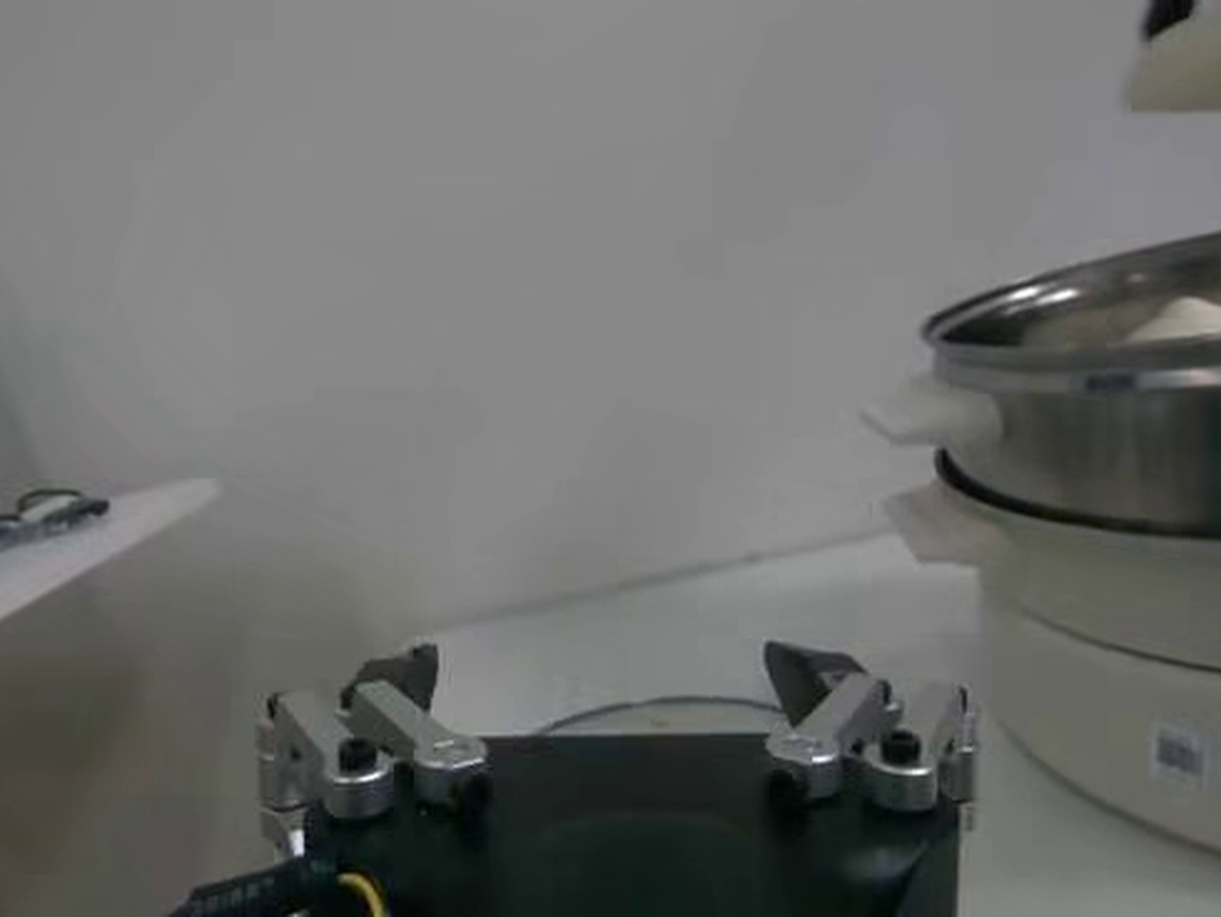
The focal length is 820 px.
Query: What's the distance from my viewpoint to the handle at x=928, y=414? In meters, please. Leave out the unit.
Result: 0.369
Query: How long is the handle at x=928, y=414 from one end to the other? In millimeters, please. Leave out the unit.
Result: 64
